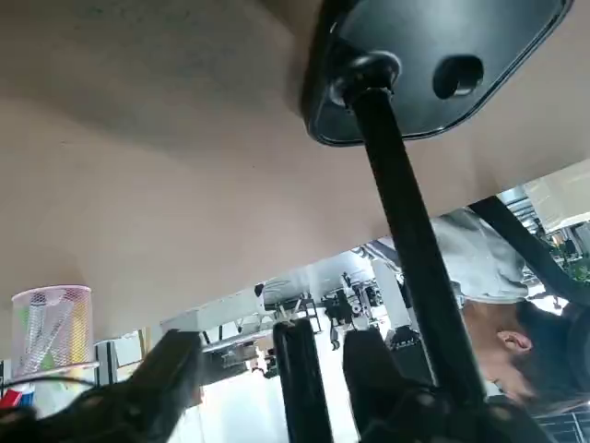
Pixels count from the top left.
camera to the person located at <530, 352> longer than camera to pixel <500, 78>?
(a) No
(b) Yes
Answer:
b
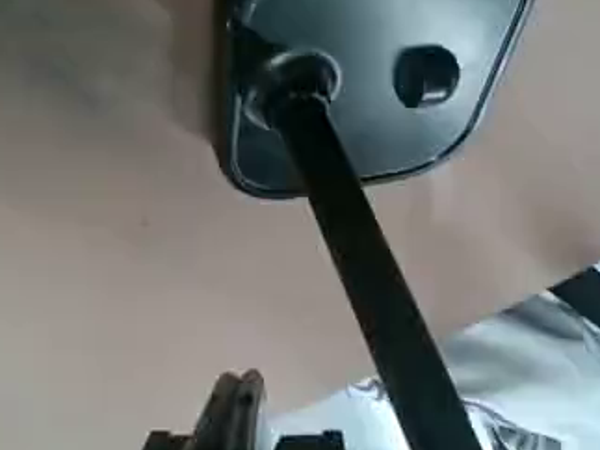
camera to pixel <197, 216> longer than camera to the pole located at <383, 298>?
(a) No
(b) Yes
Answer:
b
